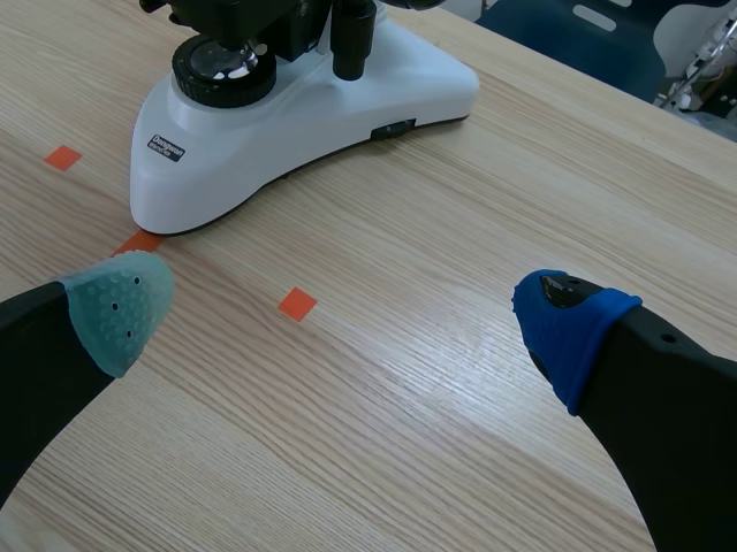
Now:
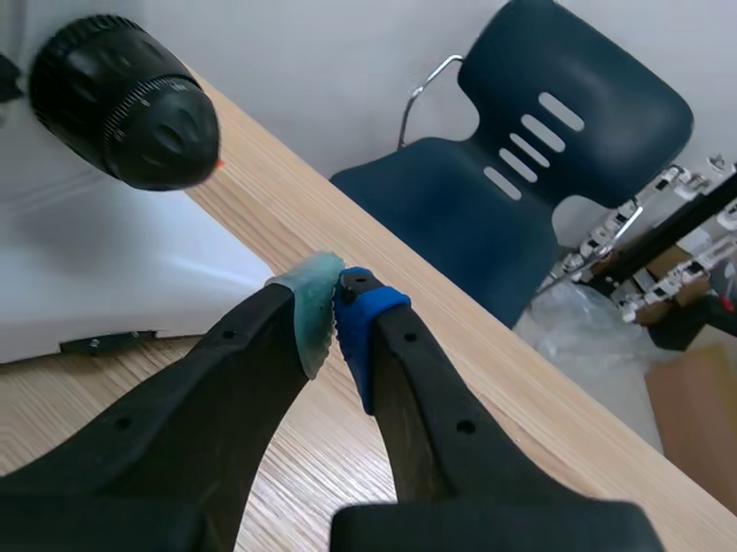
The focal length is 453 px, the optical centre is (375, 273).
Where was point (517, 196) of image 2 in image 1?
[612, 26]
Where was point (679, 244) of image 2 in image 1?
out of view
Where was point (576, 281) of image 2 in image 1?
[685, 109]
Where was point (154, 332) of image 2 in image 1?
[414, 121]
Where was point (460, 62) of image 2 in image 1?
out of view
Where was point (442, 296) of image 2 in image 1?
[581, 85]
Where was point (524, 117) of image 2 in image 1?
out of view
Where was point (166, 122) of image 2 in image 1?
out of view
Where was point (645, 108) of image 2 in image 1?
out of view
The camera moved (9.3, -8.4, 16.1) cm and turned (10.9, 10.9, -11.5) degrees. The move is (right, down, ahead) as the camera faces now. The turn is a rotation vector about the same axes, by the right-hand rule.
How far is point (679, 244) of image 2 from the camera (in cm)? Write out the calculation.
Match in image 1: out of view, so can't triangulate
Estimated depth ≈ 145.1 cm
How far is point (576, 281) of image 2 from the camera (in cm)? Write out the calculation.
Match in image 1: (685, 109)
Lens distortion: small
With the camera's turn undone = (685, 109) rotated by (-10.9, -10.9, 11.5) degrees = (578, 260)
Shift in y = 260 − 281 = -21 px
Pixels from centre = 260 − 273 = -13 px
Depth = (focal length × move down − pixels from centre × move ahead) ÷ shift = (453 × (-8.4) − (-13) × 16.1) ÷ (-21) = (-3805.2 − (-209.3)) ÷ (-21) = -3595.9 ÷ (-21) = 171.2 cm
